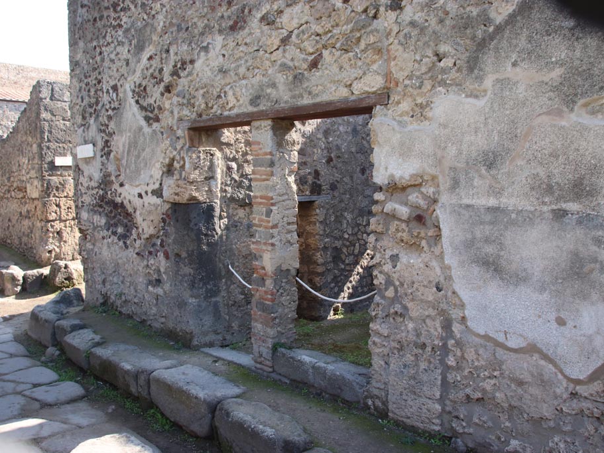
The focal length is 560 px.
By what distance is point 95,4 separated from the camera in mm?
5690

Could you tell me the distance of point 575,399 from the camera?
8.39 ft

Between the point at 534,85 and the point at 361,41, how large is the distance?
1105mm

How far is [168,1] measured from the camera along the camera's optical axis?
15.5ft

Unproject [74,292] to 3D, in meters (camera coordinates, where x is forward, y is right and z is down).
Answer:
(6.67, -2.74, 0.79)

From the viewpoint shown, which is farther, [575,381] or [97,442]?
[97,442]

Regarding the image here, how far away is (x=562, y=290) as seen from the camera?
2.56 m

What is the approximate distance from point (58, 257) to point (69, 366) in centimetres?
423

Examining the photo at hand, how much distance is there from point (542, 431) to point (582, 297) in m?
0.70

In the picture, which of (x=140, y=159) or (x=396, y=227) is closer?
(x=396, y=227)

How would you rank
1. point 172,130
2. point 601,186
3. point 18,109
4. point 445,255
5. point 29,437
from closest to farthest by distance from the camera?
point 601,186 < point 445,255 < point 29,437 < point 172,130 < point 18,109

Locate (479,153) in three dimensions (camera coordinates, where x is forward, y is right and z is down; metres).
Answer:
(2.79, 0.89, -0.36)

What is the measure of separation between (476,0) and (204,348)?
11.4ft

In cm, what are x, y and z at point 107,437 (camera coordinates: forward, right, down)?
(359, -126, 137)

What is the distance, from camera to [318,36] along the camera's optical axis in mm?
3531

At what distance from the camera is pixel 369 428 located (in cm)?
329

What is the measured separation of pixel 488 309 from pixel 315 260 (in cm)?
366

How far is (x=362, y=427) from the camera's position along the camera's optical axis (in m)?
3.31

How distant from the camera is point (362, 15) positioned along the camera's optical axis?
128 inches

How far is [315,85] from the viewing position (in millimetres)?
3577

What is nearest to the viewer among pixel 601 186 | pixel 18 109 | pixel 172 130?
pixel 601 186

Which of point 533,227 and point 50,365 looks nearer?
point 533,227

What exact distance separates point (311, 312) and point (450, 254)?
3527 mm
